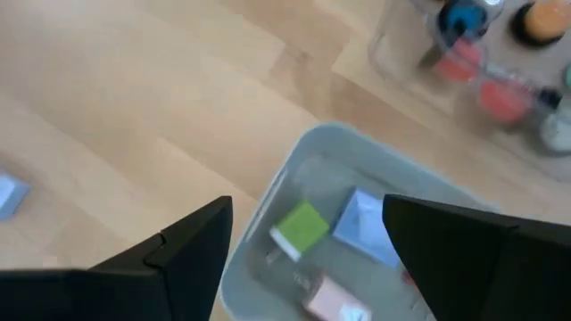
Guess how far the pale blue block at 361,225 is from the lens.
The pale blue block at 361,225 lies at roughly 230mm from the camera.
Distance from camera to the grey tray at 285,191 minus distance to the pink block at 336,300: what is it?
The grey tray at 285,191 is more remote from the camera than the pink block at 336,300 by 55mm.
Find the depth of the green block at 300,226.
The distance between the lens and the green block at 300,226 is 224mm.
Can you see whether the surface at 485,269 or the surface at 294,291 is farther from the camera?
Out of the surface at 485,269 and the surface at 294,291, the one further from the camera is the surface at 294,291.
Depth to the surface at 25,89, please.
Along the camera's viewing axis, the surface at 25,89 is 274mm out.
What's the depth of the surface at 346,37 in this frame?
The surface at 346,37 appears at a camera distance of 280mm.
